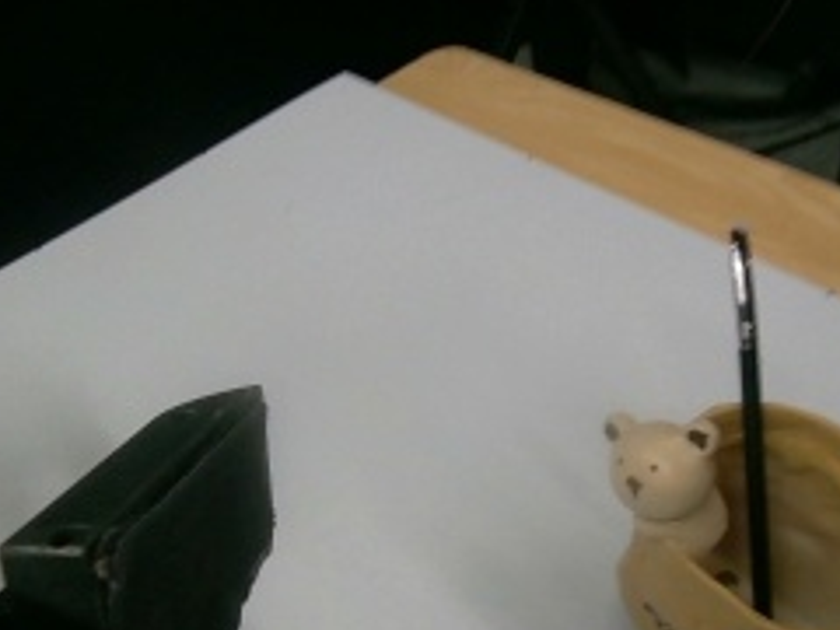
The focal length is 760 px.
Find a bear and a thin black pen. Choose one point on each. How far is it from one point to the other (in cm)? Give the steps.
Bear: at (666, 491), depth ≈ 19.0 cm
Thin black pen: at (754, 446), depth ≈ 21.1 cm
Difference in the image plane ≈ 3.0 cm
Depth difference = 21.1 − 19.0 = 2.1 cm
Distance = √(difference in the image plane² + depth difference²) = √(3.0² + 2.1²) = 3.7 cm
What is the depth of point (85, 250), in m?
0.469
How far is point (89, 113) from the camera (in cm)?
98.1
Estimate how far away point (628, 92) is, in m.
1.448
